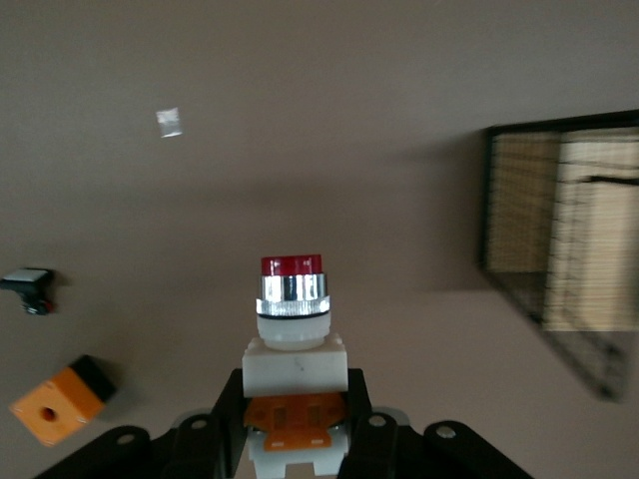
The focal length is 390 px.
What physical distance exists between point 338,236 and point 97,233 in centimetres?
30.7

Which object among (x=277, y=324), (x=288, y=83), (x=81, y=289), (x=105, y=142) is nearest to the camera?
(x=277, y=324)

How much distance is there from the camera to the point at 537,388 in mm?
488

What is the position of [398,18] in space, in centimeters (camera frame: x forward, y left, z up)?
(39.3, -7.8, 23.1)

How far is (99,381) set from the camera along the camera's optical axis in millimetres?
530

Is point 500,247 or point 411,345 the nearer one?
point 500,247

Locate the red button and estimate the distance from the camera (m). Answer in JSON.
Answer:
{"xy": [292, 334], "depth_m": 0.145}

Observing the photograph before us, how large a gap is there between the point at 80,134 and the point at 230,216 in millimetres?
202

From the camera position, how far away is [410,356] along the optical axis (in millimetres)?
493

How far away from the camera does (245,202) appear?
460 millimetres

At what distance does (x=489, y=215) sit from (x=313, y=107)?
230mm

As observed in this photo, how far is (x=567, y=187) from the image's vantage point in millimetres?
274

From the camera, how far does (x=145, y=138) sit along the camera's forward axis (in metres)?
0.451

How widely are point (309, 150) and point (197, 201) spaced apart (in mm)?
149

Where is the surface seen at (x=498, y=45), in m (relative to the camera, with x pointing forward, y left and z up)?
(0.391, -0.179, 0.202)

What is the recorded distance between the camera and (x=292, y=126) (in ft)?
1.416

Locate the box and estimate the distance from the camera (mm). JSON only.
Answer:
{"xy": [55, 409], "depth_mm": 484}

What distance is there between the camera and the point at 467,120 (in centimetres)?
41.2
